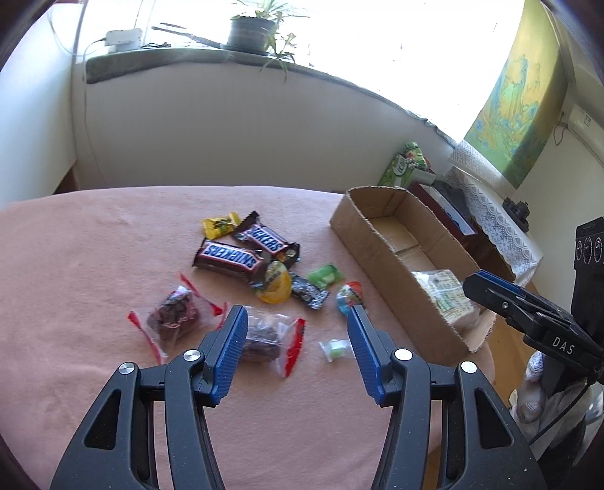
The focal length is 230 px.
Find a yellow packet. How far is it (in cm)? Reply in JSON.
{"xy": [221, 225], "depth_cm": 26.2}
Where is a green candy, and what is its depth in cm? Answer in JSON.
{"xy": [325, 274], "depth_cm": 26.5}
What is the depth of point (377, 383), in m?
0.07
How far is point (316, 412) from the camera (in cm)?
16.2
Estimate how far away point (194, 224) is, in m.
0.26
